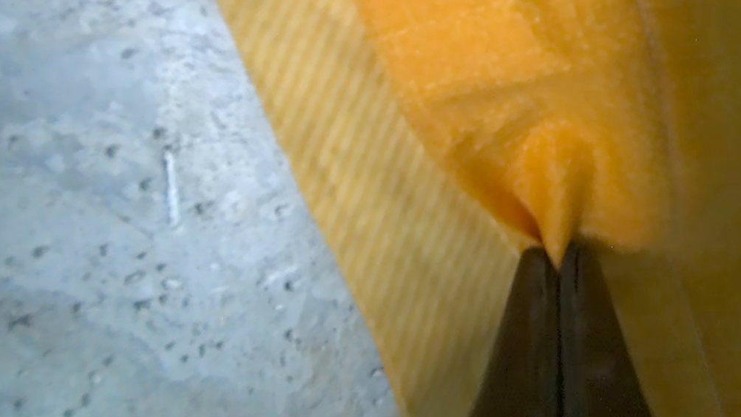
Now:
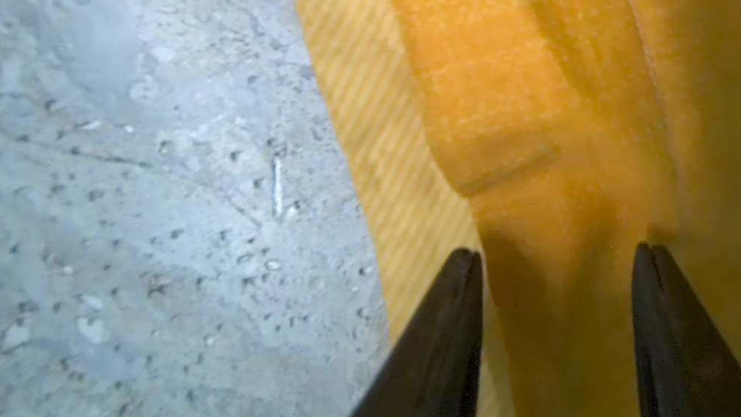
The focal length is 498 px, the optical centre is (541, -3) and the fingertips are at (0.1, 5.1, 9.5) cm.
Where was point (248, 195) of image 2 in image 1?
[133, 200]
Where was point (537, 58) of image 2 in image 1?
[505, 20]
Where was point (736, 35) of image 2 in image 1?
out of view
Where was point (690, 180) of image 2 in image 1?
[688, 154]
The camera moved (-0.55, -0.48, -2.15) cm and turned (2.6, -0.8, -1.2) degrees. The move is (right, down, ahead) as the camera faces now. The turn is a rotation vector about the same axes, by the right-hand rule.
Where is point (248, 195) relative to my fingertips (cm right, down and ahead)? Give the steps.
Match in image 1: (133, 200)
Lens distortion: small
Without the rotation = (133, 200) rotated by (-2.6, 0.8, 1.2) degrees = (132, 216)
Disparity in x = 132 - 248 = -116 px
Pixels from centre = 132 - 541 = -409 px
Depth = (focal length · move right - pixels from centre · move ahead) / disparity = (498 · (-0.55) - (-409) · (-2.15)) / (-116) = (-273.9 - 879.35) / (-116) = -1153.25 / (-116) = 9.9 cm
Right of the camera ≈ -5.9 cm
Down from the camera ≈ 3.7 cm
Offset = (right, down, depth) - fingertips = (-5.9, 3.7, 9.9) - (0.1, 5.1, 9.5) = (-6.0, -1.4, 0.4) cm
Would the fingertips close on that exact spot? no
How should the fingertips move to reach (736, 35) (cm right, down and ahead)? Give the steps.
Match in image 1: out of view, so can't triangulate
Depth ≈ 10.1 cm
Right of the camera = (x - centre x) · depth / focal length = (736 - 541) · 10.1 / 498 = 4.0 cm
Down from the camera = (y - centre y) · depth / focal length = (35 - (-3)) · 10.1 / 498 = 0.8 cm
Offset = (right, down, depth) - fingertips = (4.0, 0.8, 10.1) - (0.1, 5.1, 9.5) = (3.9, -4.3, 0.6) cm
Would the fingertips close on that exact spot? no
